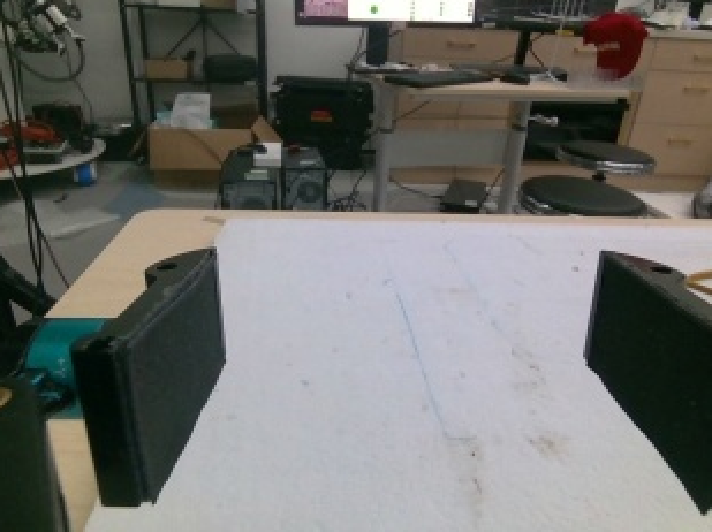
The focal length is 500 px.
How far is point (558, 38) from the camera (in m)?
1.916
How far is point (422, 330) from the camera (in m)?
0.294
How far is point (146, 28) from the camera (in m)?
2.878
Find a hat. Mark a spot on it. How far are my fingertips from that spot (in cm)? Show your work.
Where the fingertips would meet: pixel (400, 288), depth: about 11.4 cm
Hat: pixel (616, 31), depth: about 155.2 cm
Ahead = object depth - fingertip depth = 155.2 - 11.4 = 143.8 cm
Right of the fingertips: about 79.9 cm
Down from the fingertips: about -70.9 cm
Total distance = sqrt(ahead^2 + right^2 + down^2) = sqrt(143.8^2 + 79.9^2 + (-70.9)^2) = 179.1 cm
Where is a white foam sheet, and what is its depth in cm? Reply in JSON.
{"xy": [413, 411], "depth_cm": 23.2}
